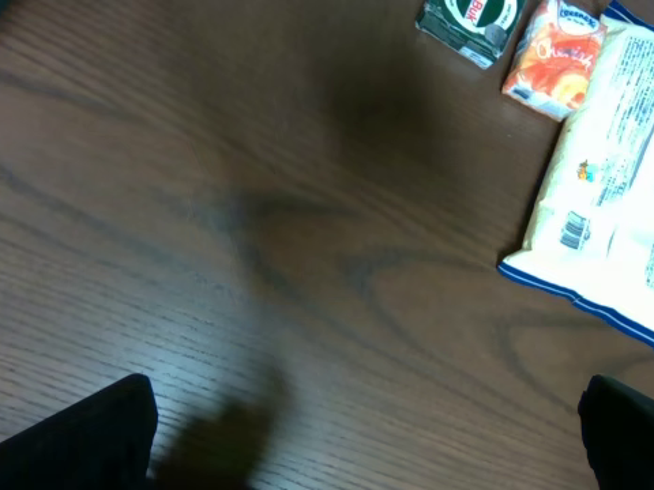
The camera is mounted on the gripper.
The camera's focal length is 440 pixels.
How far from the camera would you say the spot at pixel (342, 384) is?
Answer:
~11.1 inches.
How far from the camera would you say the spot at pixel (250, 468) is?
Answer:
~10.6 inches.
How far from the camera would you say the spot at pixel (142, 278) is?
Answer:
~10.5 inches.
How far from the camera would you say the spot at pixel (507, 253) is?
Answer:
~12.1 inches.
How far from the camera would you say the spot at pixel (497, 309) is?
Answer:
~11.9 inches.
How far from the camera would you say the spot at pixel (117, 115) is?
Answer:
~10.6 inches.
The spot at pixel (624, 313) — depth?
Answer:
~11.2 inches.
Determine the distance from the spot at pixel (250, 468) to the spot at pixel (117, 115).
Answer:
~8.8 inches.
